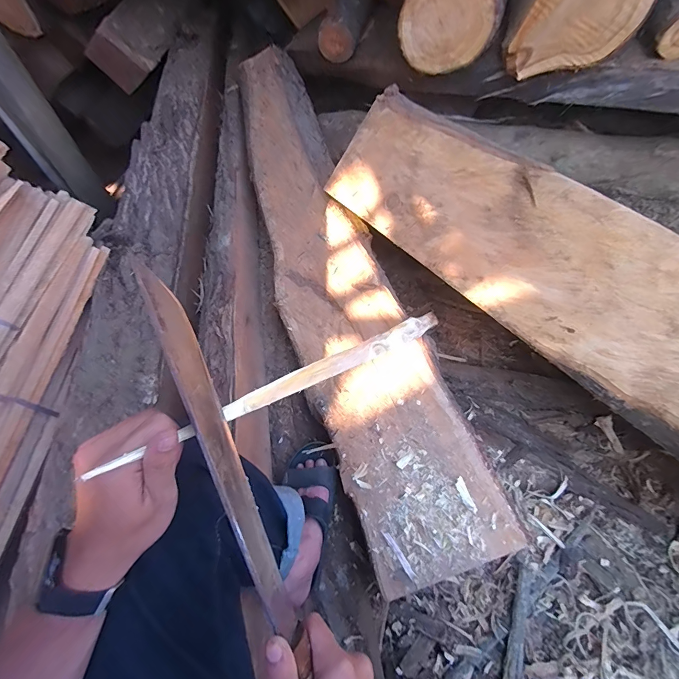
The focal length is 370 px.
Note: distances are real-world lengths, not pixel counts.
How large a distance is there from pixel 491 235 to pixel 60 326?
952 mm

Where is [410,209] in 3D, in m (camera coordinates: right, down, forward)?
(0.161, -0.293, 0.829)

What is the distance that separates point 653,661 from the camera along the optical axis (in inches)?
25.87

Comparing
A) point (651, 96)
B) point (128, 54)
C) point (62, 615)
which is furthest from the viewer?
point (128, 54)

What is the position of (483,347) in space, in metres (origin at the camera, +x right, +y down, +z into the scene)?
(0.396, 0.021, 1.014)

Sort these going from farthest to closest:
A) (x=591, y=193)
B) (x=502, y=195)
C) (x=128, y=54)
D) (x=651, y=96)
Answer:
(x=128, y=54), (x=651, y=96), (x=502, y=195), (x=591, y=193)

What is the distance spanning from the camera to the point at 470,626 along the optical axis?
2.386 feet

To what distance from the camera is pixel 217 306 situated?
2.847 ft

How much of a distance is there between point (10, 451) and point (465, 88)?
141.1 cm

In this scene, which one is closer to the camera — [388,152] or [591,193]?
[591,193]

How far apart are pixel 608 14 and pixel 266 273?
97.7 cm

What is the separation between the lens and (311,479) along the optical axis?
0.738 metres

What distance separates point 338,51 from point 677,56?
0.847 metres

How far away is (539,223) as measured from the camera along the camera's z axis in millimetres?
696

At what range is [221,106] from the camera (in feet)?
4.779

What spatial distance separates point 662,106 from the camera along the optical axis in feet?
2.709

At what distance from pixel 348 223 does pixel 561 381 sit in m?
0.654

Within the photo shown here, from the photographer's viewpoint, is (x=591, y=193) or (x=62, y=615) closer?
(x=62, y=615)

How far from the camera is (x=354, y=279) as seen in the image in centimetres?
87.8

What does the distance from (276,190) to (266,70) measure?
53.5 cm

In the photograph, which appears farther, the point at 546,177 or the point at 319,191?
the point at 319,191

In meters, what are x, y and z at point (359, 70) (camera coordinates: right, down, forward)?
(0.066, -0.908, 1.240)

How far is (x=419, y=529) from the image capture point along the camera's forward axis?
65.3cm
